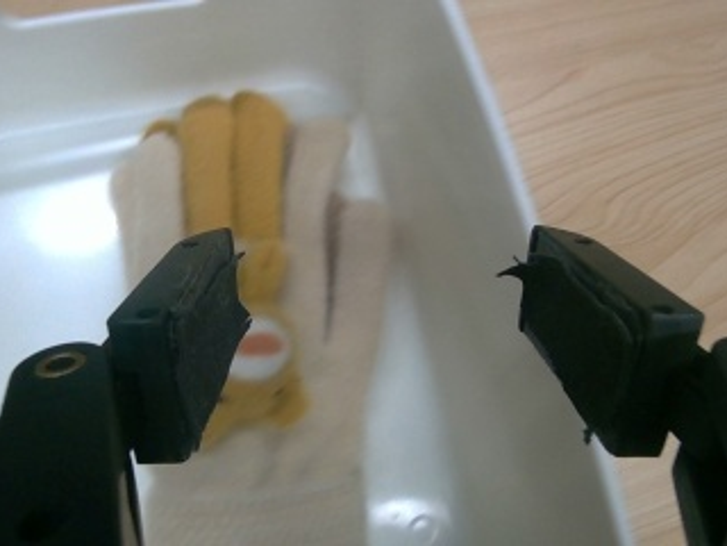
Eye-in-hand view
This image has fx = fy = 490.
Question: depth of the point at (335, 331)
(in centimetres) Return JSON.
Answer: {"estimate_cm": 19.1}

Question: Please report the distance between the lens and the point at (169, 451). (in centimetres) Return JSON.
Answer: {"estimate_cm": 7.7}

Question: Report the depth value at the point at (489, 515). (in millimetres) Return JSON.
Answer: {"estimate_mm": 195}

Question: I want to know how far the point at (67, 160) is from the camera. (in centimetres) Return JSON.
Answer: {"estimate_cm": 20.7}

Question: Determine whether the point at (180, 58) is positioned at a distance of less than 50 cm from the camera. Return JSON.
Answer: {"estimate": true}

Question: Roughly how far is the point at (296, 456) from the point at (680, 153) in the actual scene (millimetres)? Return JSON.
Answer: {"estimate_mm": 242}

